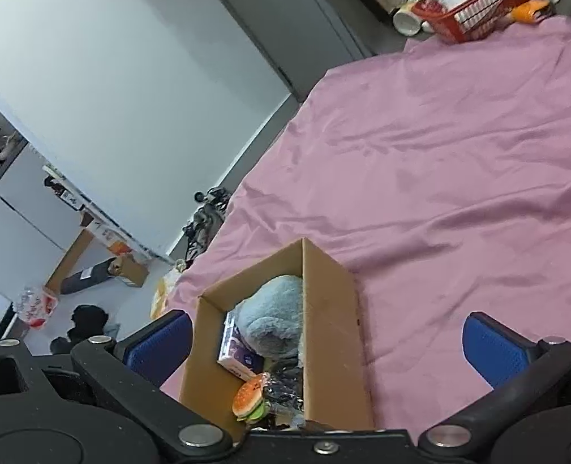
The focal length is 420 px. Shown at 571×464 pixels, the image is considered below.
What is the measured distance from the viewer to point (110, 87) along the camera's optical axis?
4.331 feet

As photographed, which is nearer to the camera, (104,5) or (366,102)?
(366,102)

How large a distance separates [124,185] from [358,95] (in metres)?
1.049

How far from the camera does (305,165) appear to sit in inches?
24.30

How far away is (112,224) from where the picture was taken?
1623mm

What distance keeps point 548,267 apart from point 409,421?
0.548ft

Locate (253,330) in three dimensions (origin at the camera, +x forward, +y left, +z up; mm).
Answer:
(381, 30, -90)

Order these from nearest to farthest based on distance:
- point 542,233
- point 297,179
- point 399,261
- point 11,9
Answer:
point 542,233 < point 399,261 < point 297,179 < point 11,9

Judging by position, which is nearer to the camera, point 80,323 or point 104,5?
point 104,5

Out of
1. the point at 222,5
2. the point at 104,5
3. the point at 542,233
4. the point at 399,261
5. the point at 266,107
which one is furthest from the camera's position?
the point at 266,107

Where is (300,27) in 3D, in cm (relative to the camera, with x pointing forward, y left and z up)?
(141.3, -4.2, 74.2)

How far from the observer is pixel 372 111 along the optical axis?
59.0cm

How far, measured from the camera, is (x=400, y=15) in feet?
2.458

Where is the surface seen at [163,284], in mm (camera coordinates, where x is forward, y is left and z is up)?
(1299, 387, -167)

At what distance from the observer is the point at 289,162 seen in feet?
2.138

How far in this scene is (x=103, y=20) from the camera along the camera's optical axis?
48.73 inches

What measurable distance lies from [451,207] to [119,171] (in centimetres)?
127.2

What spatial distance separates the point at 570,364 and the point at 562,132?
383 mm

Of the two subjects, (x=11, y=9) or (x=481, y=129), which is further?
(x=11, y=9)

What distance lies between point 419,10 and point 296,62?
3.488 ft

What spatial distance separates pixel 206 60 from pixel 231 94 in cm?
17.5

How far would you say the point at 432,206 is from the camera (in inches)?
16.62

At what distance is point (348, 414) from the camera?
0.285 meters
